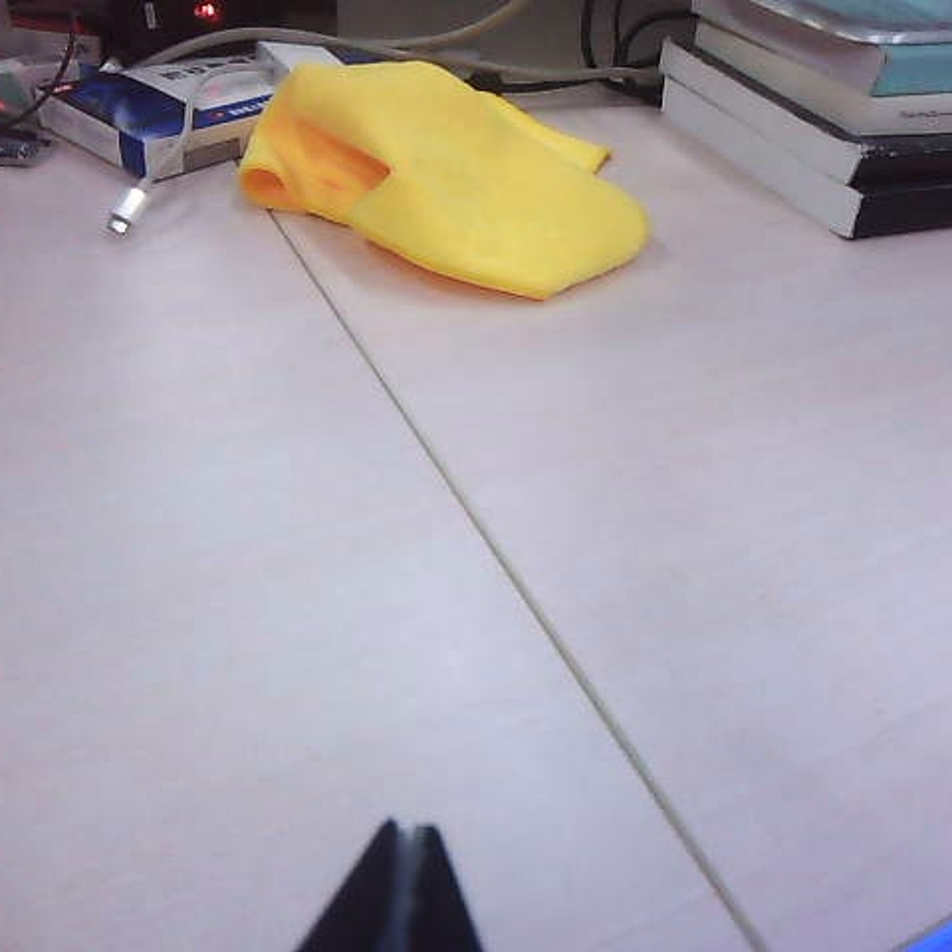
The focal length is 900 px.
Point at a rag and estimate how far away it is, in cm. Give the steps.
Pixel: (449, 177)
Endpoints: (268, 103), (640, 251)
Apparent span = √((640 − 268)² + (251 − 103)²) = 400 px
Physical span ≈ 21.5 cm
Depth = focal length × physical span / apparent span = 900 × 21.5 / 400 = 48.4 cm
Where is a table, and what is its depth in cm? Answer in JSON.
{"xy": [800, 534], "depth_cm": 33.6}
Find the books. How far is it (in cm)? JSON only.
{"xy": [899, 106], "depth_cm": 54.8}
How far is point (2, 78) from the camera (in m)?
0.51
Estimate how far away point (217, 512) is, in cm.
30.7
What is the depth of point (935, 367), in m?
0.44
